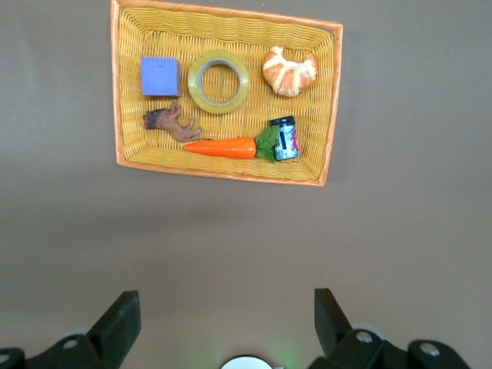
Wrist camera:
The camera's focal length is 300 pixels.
Prompt: 70 millimeters of clearance, enough for the tape? (Y/N)
Response: N

Prompt: What's the distance between the croissant at (289, 78) and the tape at (212, 58) (millimeters)? Leave out the unit.
Response: 142

Prompt: Need depth of the croissant from the camera. Give it in millimeters. Leave out the unit.
Response: 532

